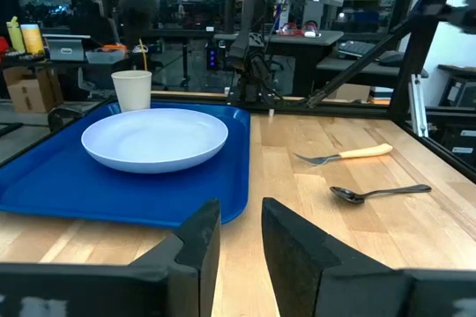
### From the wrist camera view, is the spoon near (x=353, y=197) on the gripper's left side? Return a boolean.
false

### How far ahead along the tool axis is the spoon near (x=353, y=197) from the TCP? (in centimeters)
24.7

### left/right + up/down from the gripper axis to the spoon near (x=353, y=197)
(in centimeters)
right 17.7, down 12.1

